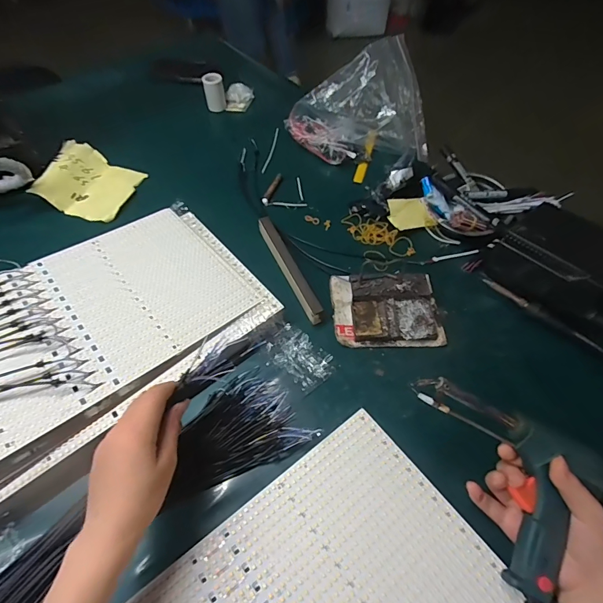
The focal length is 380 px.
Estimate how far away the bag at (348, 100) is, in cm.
71.2
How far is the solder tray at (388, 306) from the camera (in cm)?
53.2
